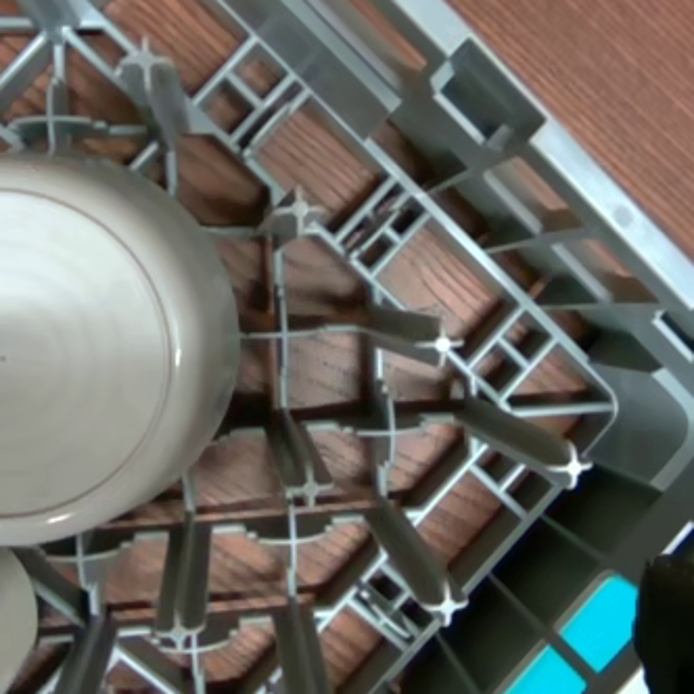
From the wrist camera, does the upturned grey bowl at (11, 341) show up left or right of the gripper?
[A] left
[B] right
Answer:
A
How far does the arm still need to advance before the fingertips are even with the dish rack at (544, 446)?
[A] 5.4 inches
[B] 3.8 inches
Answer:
B
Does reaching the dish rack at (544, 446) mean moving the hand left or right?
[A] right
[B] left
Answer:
A
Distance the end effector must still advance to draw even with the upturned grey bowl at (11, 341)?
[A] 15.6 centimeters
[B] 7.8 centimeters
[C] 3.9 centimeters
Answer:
B
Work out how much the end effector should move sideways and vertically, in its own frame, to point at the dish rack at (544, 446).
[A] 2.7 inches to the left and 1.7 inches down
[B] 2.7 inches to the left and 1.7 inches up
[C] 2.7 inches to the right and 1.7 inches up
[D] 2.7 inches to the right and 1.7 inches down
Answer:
D
